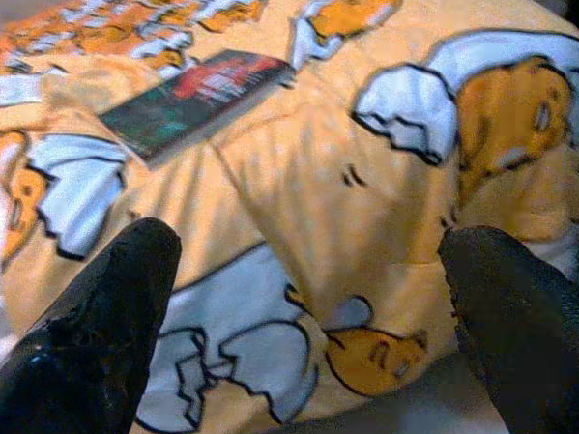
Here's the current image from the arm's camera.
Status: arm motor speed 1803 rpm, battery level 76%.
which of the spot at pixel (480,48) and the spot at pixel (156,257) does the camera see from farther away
the spot at pixel (480,48)
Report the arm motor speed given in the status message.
1803 rpm
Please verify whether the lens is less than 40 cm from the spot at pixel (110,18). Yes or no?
no
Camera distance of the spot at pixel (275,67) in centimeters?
46.0 cm
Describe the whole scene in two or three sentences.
A dark, rectangular object that looks like a book, with red and green on its cover, lies on rumpled orange fabric printed with cartoon eggs and cracked white shells. Two black gripper fingers reach in from the lower left and right, with a gap between them.
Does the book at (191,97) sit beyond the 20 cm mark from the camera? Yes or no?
yes
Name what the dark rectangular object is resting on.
The patterned orange and white fabric
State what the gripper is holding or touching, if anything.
The gripper is not holding anything between its open fingers.
